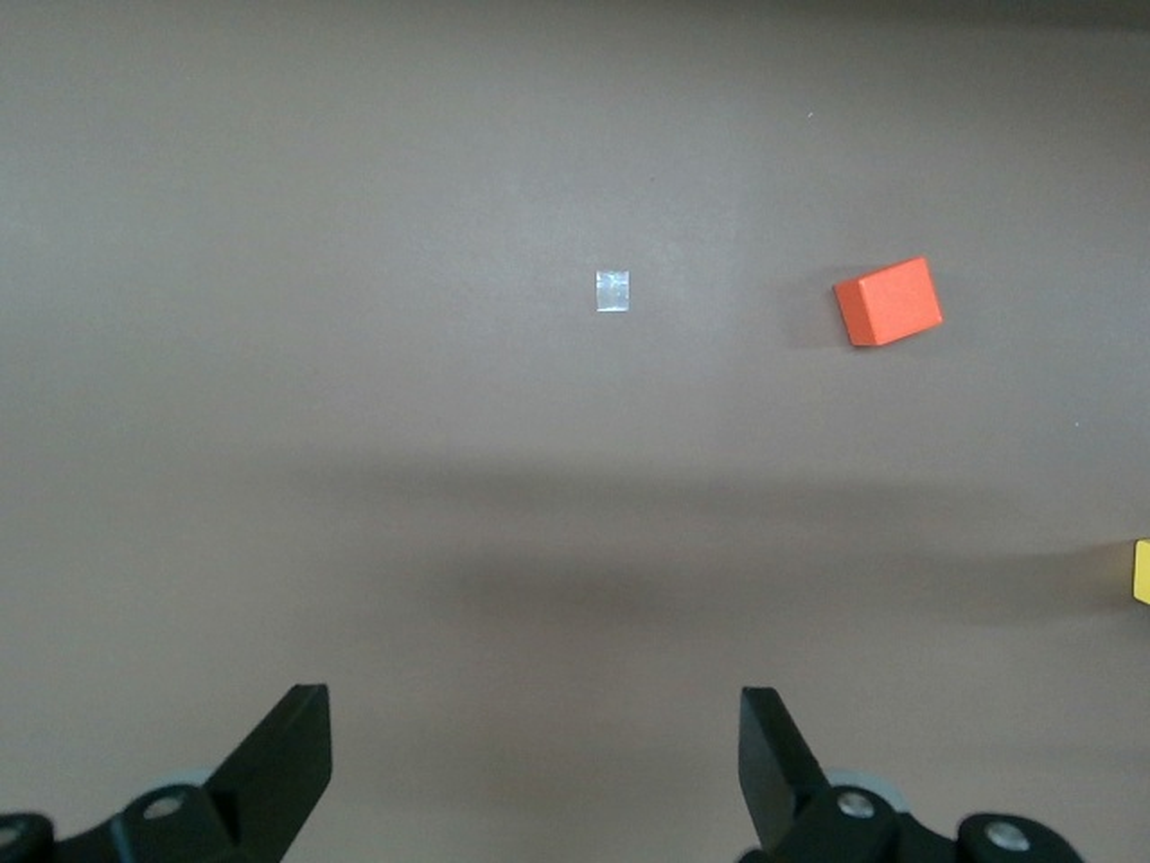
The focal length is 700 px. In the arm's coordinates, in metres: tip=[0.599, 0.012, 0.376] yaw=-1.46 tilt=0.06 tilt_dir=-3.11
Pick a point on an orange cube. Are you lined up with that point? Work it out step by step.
Orange cube: at (888, 304)
Going straight down, the gripper lands at: (570, 444)
Gap right in the picture ≈ 0.224 m
Gap up in the picture ≈ 0.100 m
Picture right, in the arm's axes = (cos(yaw), sin(yaw)) = (cos(-1.46), sin(-1.46)) = (0.111, -0.994)
Picture up, in the arm's axes = (-sin(yaw), cos(yaw)) = (0.994, 0.111)
Move = gap right × picture right + gap up × picture up = 0.224 × (0.111, -0.994) + 0.100 × (0.994, 0.111) = (0.124, -0.212) m
New position = tip + move = (0.599, 0.012) + (0.124, -0.212) = (0.723, -0.200) m
Distance to move = √(0.124² + (-0.212)²) = 0.246 m
Lined up (within 0.02 m)? 0.246 ≥ 0.02, so no
